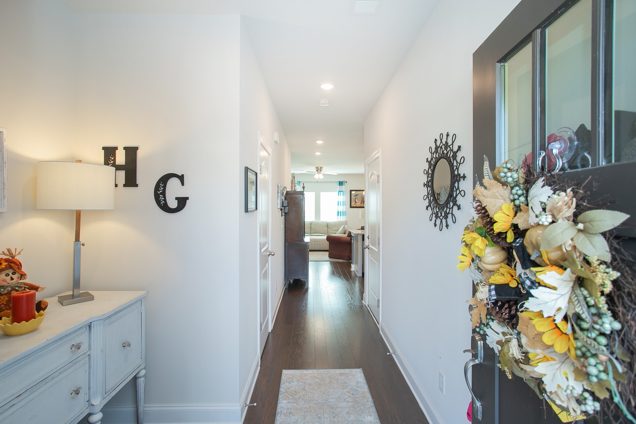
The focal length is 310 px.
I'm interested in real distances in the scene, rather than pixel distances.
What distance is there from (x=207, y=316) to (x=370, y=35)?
2.24 m

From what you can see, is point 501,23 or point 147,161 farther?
point 147,161

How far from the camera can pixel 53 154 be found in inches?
71.5

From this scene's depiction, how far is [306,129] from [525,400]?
180 inches

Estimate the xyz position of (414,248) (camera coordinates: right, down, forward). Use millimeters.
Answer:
(724, 274, 2297)

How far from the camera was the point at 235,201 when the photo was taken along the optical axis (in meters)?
1.96

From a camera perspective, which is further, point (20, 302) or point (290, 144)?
point (290, 144)

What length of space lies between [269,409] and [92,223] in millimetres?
1703

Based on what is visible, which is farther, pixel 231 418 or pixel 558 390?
pixel 231 418

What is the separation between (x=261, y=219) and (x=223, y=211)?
2.76 ft

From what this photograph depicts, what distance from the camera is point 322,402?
7.18 ft

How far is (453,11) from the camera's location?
1.68 m

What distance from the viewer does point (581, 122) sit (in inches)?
26.1

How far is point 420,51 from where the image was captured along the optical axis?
2.19m

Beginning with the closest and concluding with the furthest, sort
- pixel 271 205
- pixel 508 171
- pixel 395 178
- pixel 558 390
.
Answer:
1. pixel 558 390
2. pixel 508 171
3. pixel 395 178
4. pixel 271 205

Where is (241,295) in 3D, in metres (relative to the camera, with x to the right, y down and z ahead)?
(-0.51, 0.56, 2.04)

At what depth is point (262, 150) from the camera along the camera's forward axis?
117 inches

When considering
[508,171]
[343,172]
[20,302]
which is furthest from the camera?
[343,172]

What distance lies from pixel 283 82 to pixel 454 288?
2462 mm

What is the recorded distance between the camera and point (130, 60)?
1.97 meters

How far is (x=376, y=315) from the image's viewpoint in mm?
3723

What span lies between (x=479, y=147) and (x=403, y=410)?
6.17ft

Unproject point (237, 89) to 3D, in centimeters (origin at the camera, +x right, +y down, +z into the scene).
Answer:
(-52, -79, 197)
